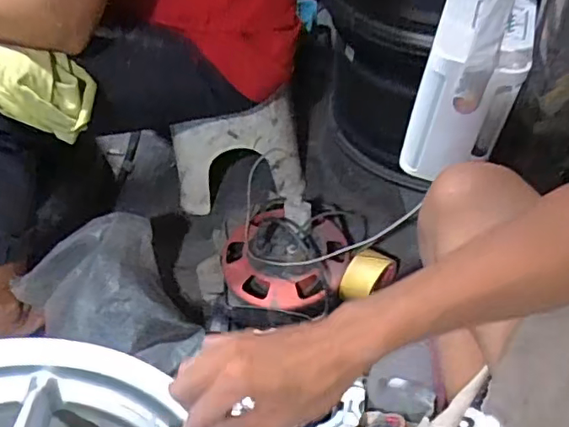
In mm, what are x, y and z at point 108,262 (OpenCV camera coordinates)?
(-245, 69, 779)

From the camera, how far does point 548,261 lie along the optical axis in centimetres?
39.6

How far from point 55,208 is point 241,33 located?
0.415m

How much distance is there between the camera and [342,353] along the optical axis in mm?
391

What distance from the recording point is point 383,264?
0.865m

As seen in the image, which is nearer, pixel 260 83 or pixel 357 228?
pixel 260 83

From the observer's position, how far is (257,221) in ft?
3.083

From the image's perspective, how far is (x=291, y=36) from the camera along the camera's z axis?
0.814m

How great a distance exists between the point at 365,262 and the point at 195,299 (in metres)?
0.288

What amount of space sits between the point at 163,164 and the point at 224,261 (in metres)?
0.385

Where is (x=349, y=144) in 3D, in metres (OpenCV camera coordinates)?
(0.128, -0.133, 1.121)

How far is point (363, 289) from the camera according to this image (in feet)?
2.835

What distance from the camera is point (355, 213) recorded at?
40.91 inches

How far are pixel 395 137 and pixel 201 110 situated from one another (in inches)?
16.00

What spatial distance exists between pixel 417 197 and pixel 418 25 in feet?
0.891

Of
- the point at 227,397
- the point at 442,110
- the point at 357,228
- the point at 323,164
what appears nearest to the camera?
the point at 227,397

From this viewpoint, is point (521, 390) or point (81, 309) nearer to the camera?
point (521, 390)

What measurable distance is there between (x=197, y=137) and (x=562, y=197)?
2.153 ft

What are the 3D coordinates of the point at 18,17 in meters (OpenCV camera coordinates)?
(-0.289, -0.212, 0.631)

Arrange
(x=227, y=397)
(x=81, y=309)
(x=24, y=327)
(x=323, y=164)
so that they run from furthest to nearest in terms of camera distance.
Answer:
(x=323, y=164) > (x=24, y=327) > (x=81, y=309) > (x=227, y=397)

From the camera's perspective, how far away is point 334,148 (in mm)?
1135

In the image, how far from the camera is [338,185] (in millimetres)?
1108

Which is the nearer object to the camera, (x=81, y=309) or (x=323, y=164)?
(x=81, y=309)
